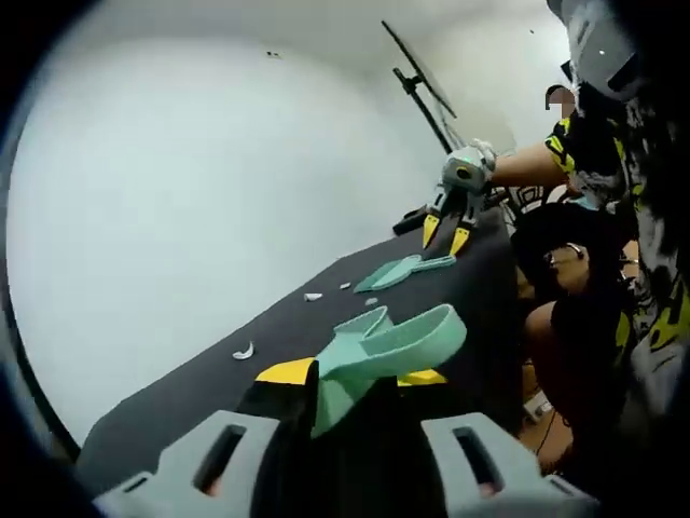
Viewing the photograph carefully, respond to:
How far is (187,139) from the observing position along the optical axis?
61.2 centimetres

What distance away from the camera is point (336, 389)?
10.2 cm

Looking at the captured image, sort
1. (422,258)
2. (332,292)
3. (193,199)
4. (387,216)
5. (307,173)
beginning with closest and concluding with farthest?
(422,258), (332,292), (193,199), (307,173), (387,216)

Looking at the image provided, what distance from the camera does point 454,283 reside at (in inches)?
9.95

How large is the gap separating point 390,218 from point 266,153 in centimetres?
84.7

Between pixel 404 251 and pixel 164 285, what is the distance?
26.36 inches

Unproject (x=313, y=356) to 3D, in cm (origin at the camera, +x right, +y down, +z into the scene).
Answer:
(-4.1, 11.0, 24.1)

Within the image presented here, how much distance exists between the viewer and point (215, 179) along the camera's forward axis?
0.68 m

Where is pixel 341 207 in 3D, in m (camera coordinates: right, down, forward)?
(-0.041, -0.259, 1.122)

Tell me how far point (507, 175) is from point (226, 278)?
2.583 feet

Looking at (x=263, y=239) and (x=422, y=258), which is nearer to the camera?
(x=422, y=258)

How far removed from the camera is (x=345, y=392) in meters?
0.10

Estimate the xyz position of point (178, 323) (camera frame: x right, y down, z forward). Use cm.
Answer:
(-48.5, 18.0, 49.5)

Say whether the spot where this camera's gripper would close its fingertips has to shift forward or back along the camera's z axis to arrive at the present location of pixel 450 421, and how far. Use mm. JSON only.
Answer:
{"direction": "back", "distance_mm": 71}

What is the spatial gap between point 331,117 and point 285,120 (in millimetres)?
413

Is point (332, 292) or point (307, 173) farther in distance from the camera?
point (307, 173)

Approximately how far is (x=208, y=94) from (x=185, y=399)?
1160 mm

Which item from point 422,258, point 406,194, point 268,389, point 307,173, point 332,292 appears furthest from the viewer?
point 406,194

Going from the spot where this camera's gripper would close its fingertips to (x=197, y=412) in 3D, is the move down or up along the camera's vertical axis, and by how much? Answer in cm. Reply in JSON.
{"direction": "down", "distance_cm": 14.1}

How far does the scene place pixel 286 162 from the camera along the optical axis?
945 mm

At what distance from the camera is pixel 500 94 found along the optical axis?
142.2 cm

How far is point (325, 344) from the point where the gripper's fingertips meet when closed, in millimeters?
147

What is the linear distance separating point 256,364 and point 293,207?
73.6 cm

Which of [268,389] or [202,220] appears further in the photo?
[202,220]

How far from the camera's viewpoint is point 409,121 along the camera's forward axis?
1949mm

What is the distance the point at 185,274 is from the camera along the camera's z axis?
0.55 m

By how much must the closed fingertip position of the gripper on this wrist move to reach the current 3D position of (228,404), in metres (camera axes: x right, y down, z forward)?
(-0.136, 0.115, 0.071)
